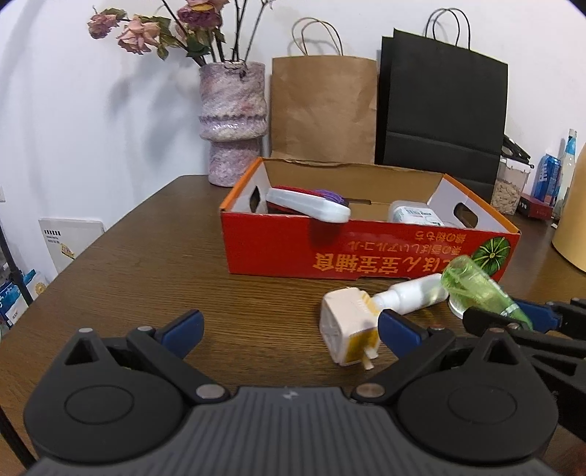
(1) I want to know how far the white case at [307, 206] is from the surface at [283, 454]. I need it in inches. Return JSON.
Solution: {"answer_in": 7.8}
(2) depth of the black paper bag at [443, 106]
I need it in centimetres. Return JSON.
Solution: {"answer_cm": 38.4}
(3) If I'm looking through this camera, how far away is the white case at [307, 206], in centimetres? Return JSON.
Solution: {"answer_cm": 22.6}
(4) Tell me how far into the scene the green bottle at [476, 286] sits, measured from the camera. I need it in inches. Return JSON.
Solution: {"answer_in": 6.1}
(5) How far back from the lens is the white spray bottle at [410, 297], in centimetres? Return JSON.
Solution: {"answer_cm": 21.0}
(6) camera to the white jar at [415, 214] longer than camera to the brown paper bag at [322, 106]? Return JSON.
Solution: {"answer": false}
